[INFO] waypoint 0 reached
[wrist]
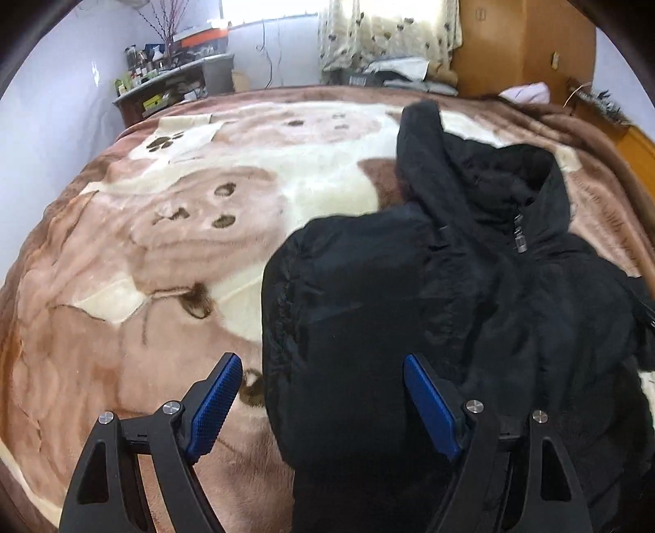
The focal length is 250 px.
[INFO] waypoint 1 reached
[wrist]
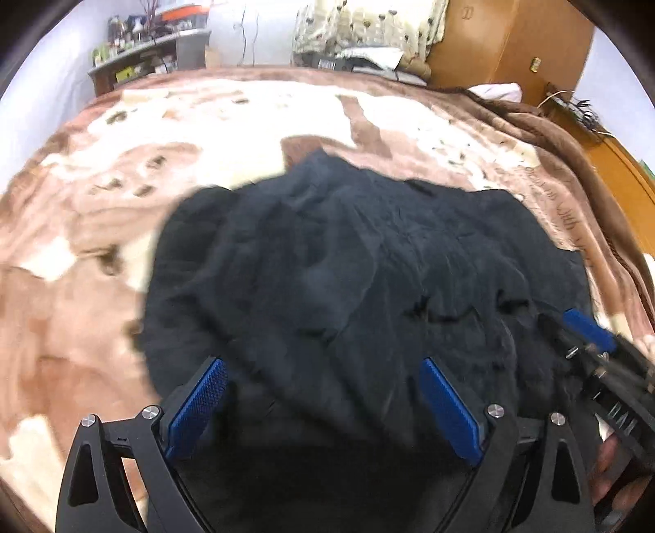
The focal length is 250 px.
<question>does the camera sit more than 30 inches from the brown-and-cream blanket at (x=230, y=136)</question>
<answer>No.</answer>
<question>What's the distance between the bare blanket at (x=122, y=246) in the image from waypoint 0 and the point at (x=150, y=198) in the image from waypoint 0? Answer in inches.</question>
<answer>~4.5 inches.</answer>
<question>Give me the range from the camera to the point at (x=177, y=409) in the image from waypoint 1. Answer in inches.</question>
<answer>~2.7 inches.</answer>
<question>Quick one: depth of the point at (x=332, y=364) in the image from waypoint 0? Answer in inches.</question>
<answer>~5.7 inches.</answer>
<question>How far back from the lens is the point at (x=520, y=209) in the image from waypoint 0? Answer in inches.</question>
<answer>~8.6 inches.</answer>
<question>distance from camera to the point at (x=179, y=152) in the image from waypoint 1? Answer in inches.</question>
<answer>~12.0 inches.</answer>
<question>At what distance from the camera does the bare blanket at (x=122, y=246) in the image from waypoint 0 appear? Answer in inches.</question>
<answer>~10.3 inches.</answer>
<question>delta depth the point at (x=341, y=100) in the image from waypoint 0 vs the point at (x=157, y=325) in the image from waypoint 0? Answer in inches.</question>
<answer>~15.9 inches.</answer>
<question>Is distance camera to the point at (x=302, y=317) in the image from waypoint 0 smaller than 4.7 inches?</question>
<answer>No.</answer>
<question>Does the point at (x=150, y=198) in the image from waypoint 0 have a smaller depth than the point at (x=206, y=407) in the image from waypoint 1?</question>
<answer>No.</answer>
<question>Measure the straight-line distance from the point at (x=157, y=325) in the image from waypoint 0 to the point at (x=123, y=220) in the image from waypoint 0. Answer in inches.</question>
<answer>~9.0 inches.</answer>
